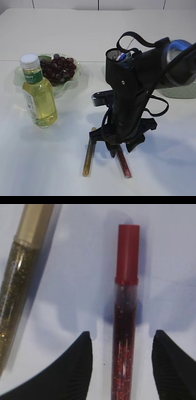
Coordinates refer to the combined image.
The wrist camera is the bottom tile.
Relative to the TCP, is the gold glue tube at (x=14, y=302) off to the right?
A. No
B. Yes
A
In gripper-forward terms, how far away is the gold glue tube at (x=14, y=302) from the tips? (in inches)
0.3 in
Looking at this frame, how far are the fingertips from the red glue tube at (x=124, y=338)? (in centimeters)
0.3 cm
